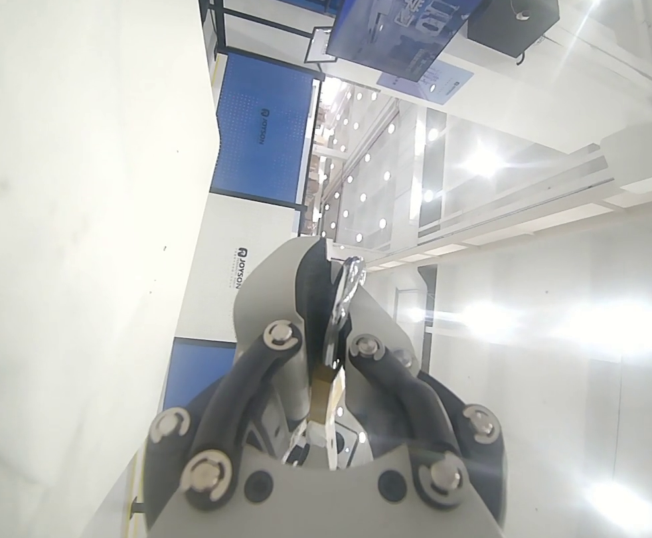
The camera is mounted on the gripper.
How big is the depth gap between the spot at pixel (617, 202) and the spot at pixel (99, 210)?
3.43 m
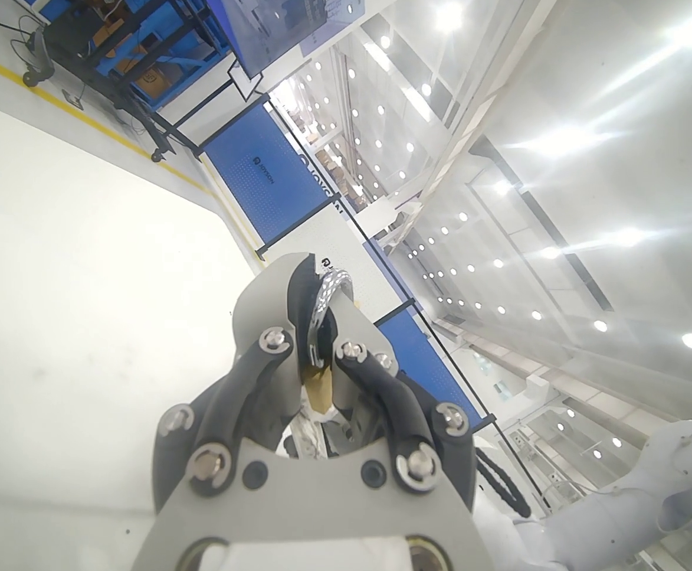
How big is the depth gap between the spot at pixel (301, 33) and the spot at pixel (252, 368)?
2.13 m
